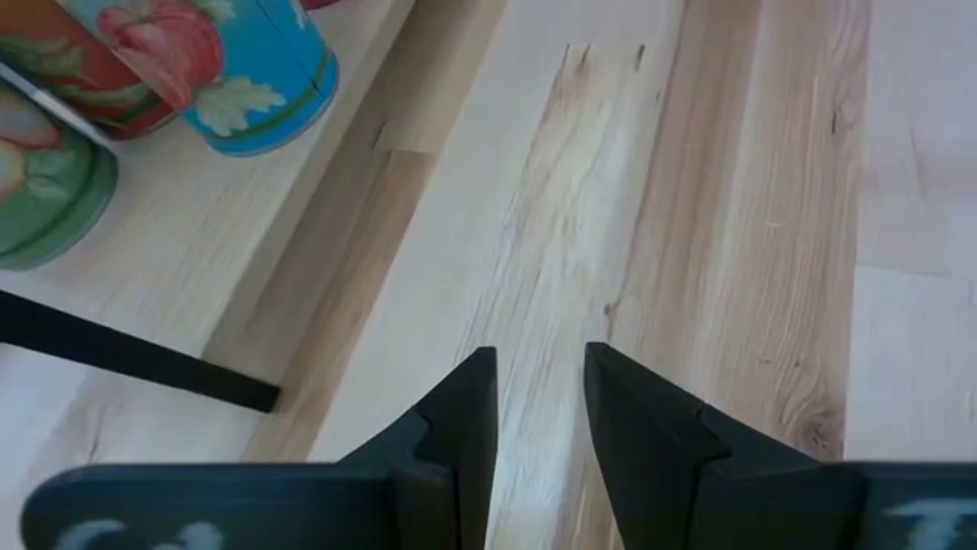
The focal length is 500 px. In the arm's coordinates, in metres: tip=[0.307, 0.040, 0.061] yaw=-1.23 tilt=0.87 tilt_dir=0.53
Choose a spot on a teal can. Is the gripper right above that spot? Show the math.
Teal can: pixel (232, 58)
Spot straight below the gripper: (566, 432)
Gap right in the image ≈ -0.098 m
Gap up in the image ≈ 0.112 m
Image right, in the arm's axes = (cos(yaw), sin(yaw)) = (cos(-1.23), sin(-1.23)) = (0.334, -0.942)
Image up, in the arm's axes = (-sin(yaw), cos(yaw)) = (0.942, 0.334)
Move = gap right × image right + gap up × image up = -0.098 × (0.334, -0.942) + 0.112 × (0.942, 0.334) = (0.073, 0.130) m
Goal = tip + move = (0.307, 0.040) + (0.073, 0.130) = (0.380, 0.170) m
Distance to move = √(0.073² + 0.130²) = 0.149 m
Lined up (within 0.02 m)? 0.149 ≥ 0.02, so no
